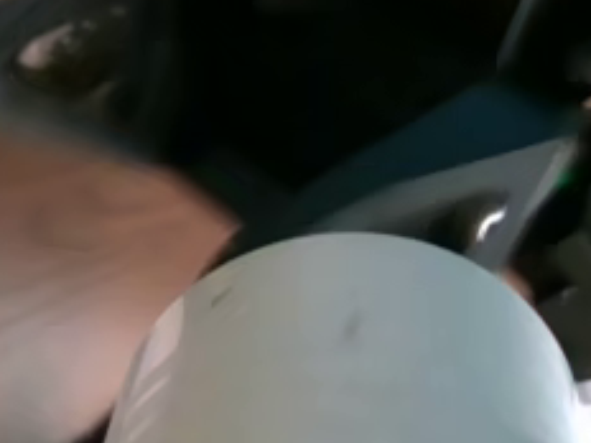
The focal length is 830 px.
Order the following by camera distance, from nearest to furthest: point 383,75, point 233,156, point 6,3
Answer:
1. point 6,3
2. point 383,75
3. point 233,156

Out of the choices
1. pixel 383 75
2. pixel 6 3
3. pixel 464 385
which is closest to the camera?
pixel 464 385

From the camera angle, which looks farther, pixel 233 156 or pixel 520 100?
pixel 233 156

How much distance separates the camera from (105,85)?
19.5 centimetres

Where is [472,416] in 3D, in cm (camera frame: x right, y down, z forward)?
(1.9, 2.0, 8.4)

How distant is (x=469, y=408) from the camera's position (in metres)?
0.085

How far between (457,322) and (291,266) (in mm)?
22

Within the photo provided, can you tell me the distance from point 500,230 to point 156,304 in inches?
24.99

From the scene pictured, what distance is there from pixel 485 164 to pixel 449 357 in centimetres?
7.1

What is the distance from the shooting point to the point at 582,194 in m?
0.253

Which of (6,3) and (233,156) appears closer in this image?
(6,3)

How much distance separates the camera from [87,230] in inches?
25.15

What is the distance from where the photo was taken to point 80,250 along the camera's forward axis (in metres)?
0.632

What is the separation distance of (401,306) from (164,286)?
699 millimetres

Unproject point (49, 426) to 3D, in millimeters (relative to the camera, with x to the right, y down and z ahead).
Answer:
(-178, 149, 600)

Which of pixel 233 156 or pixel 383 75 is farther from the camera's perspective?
pixel 233 156

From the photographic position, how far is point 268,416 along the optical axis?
0.270 ft

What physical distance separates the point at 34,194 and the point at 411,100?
436 mm

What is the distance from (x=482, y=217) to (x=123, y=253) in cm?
56.8

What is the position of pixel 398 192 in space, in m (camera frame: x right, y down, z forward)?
(0.018, -0.005, 0.146)

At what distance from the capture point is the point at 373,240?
0.349ft

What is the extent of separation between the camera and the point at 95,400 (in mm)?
666

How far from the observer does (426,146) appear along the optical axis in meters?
0.157
